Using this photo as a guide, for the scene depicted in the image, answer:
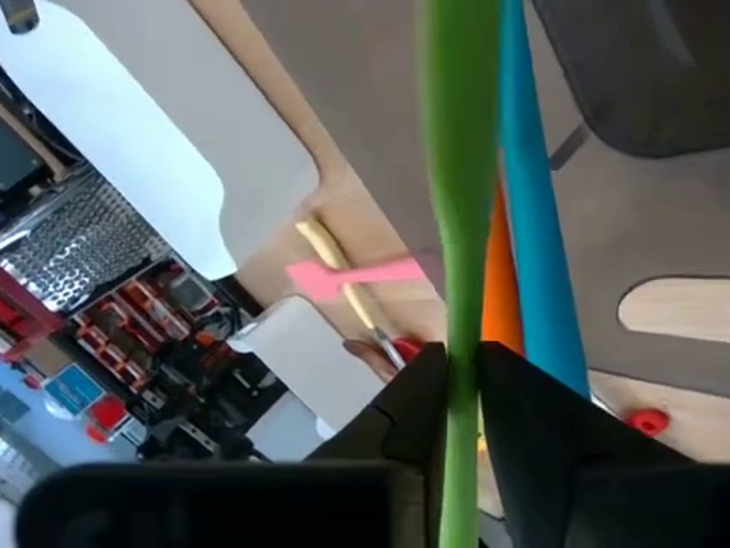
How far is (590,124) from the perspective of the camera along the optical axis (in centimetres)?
17.0

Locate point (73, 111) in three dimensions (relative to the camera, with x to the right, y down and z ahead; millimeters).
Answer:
(-207, -116, 370)

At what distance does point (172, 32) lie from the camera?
292 mm

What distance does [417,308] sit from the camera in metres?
0.383

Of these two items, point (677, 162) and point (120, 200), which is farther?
point (120, 200)

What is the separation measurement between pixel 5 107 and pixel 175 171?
1964mm

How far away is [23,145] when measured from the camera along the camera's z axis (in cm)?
195.5

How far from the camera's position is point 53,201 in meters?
0.571

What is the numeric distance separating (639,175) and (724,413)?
0.445ft

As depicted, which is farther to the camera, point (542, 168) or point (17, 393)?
point (17, 393)

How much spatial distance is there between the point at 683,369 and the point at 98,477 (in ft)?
0.823

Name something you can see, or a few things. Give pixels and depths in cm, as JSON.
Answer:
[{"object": "green spatula", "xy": [460, 229], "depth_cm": 8.5}]

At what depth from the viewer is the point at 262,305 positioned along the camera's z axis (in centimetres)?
77.1

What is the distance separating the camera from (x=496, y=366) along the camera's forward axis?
0.089 metres

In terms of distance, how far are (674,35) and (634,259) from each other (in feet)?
0.305

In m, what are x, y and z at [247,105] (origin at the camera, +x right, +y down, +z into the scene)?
(-0.072, -0.104, 0.312)

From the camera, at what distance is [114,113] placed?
37.9cm

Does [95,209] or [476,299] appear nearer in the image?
[476,299]
